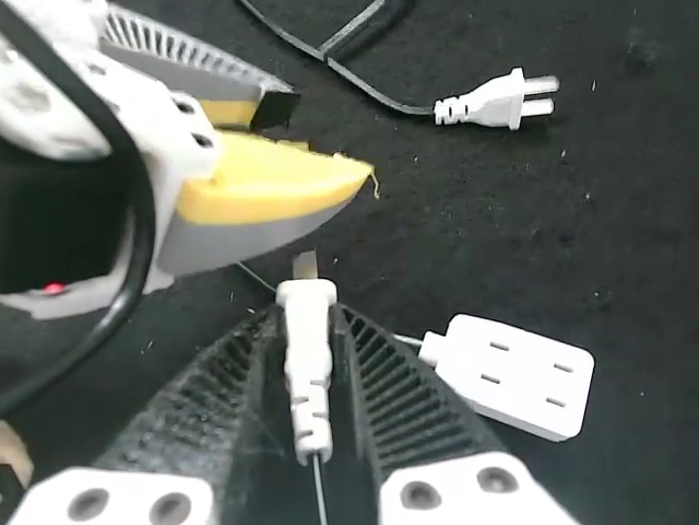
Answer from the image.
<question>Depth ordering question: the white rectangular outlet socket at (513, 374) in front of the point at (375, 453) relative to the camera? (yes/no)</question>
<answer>No</answer>
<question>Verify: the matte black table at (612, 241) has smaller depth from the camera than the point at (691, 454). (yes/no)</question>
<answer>No</answer>
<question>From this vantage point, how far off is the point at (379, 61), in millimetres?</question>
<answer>About 248 mm</answer>
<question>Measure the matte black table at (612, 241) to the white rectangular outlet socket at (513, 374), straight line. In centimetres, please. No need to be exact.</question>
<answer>About 8 cm</answer>
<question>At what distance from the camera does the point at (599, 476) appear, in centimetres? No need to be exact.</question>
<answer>About 17 cm</answer>
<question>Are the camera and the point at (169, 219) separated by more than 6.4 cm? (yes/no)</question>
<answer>Yes</answer>
